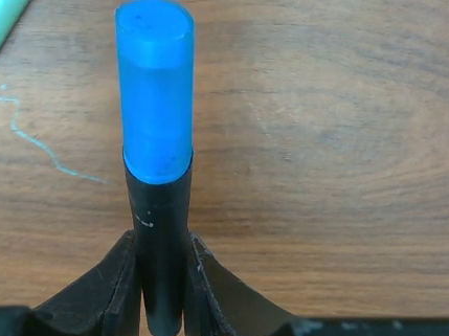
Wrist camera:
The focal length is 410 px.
Should a hand pushing the green cap at pixel (x=2, y=3) toward the gripper rest on its left side, camera's view? Answer in JSON. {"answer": "yes"}
Does the blue cap at pixel (x=153, y=27) come before or after the image centre in a right-to-left scan? Answer in JSON. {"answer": "after"}
